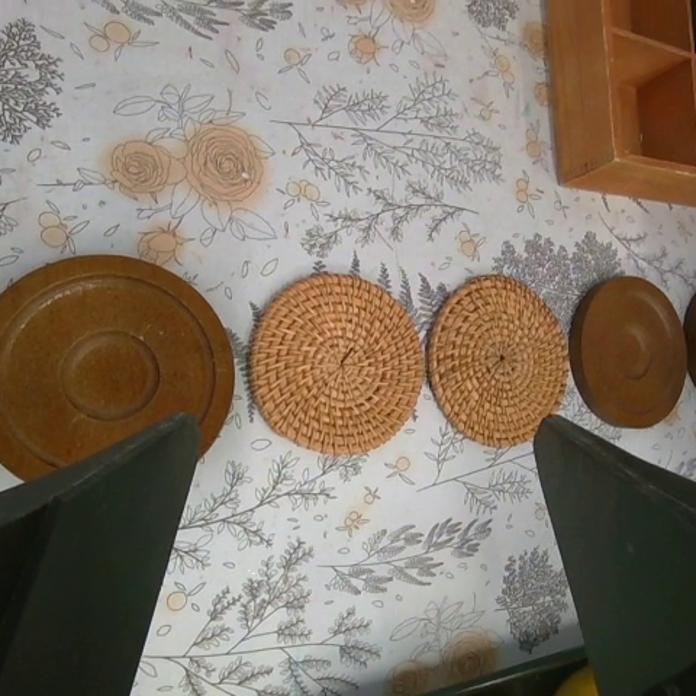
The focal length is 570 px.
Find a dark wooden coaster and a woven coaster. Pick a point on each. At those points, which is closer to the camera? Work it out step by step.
Dark wooden coaster: at (100, 347), depth ≈ 25.1 cm
Woven coaster: at (335, 358), depth ≈ 30.2 cm
Depths: 25.1 < 30.2
Closer to the camera: dark wooden coaster
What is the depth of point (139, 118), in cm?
27.2
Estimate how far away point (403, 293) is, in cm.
33.0
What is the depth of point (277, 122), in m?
0.30
